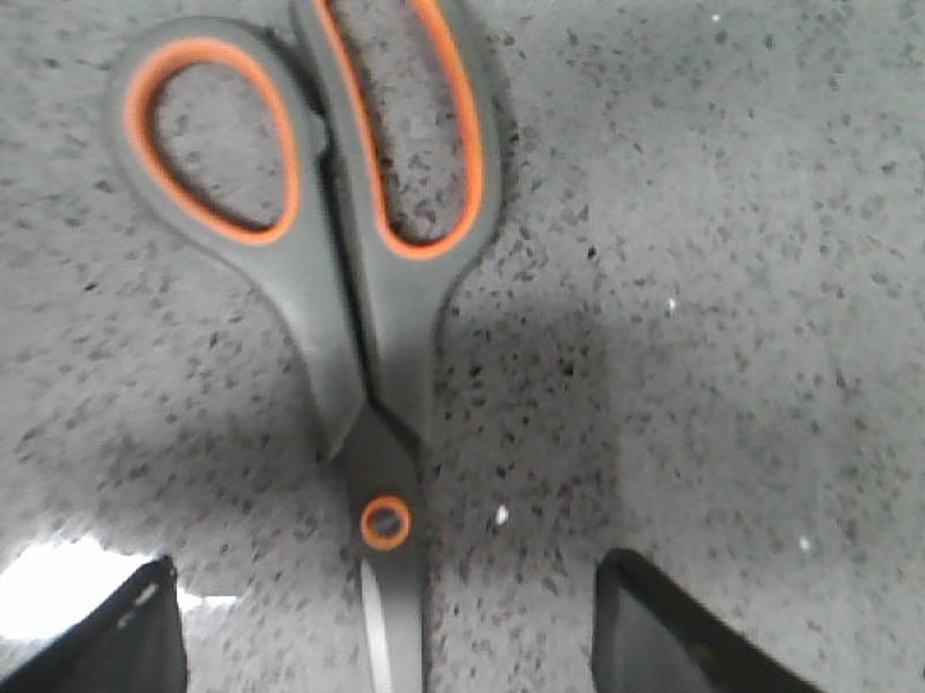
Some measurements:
### Does the TCP fall short of the closed scissors at pixel (349, 255) after 39 mm along its heading? Format: JSON
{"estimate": true}

### Teleop check: in the wrist view, should I jog up or down to line up with the closed scissors at pixel (349, 255), and how far? Report lengths in millimeters. Format: JSON Positive means down.
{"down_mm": -36}

### Give me the side offset to the closed scissors at pixel (349, 255), measured from the fingertips. Report lengths in millimeters. Format: JSON Use signs: + is right.
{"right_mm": -8}

